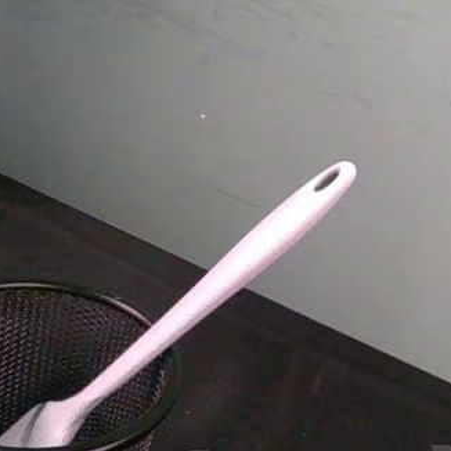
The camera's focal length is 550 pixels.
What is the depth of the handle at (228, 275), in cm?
19.8
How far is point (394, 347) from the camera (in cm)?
77.3
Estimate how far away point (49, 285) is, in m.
0.211
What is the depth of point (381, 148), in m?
0.679
